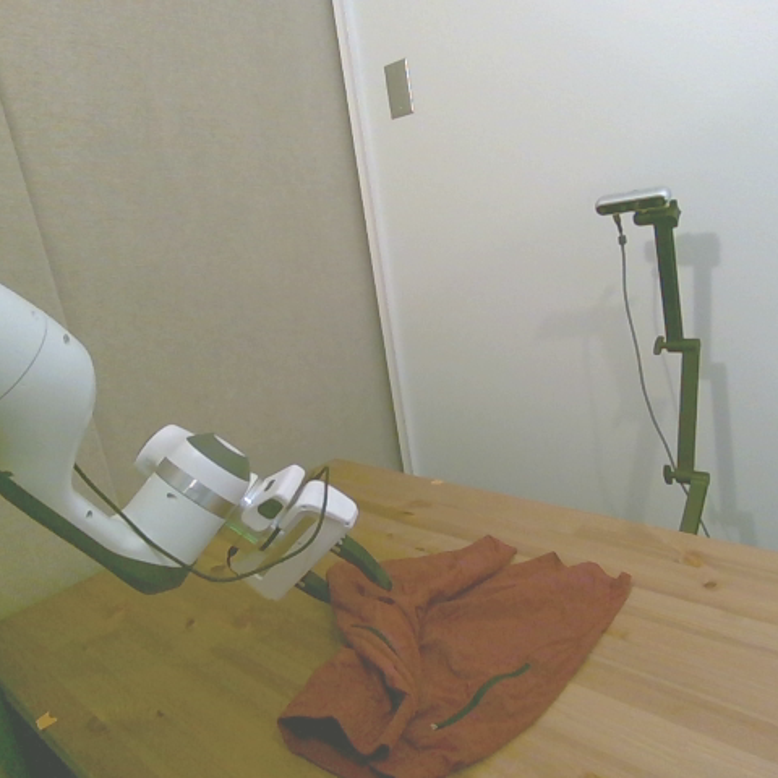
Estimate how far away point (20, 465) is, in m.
0.530
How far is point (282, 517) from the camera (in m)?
0.776
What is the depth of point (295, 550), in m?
0.812
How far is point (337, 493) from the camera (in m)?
0.796
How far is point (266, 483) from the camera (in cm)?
80.6
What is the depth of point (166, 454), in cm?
71.0
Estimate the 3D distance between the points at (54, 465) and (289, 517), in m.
0.291
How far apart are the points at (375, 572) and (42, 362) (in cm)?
47.3
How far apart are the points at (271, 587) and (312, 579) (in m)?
0.055
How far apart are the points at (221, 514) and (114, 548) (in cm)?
11.0
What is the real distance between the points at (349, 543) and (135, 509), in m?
0.262
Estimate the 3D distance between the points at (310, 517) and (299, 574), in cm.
10.2
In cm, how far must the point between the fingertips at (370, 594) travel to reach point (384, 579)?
4.3
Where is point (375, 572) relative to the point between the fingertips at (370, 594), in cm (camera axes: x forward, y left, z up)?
-3.3, -0.9, 3.8
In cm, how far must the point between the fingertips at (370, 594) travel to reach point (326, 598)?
6.0
